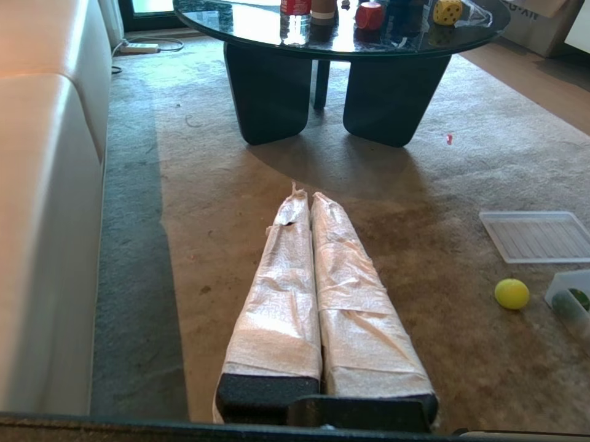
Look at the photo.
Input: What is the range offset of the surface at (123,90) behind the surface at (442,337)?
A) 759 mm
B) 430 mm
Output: A) 759 mm
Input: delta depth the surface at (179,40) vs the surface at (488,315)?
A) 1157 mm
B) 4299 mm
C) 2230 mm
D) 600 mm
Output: A) 1157 mm
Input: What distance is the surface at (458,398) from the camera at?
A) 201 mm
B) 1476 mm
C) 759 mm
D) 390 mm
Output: C) 759 mm
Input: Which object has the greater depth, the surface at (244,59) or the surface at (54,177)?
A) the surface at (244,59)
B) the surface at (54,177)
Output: A) the surface at (244,59)
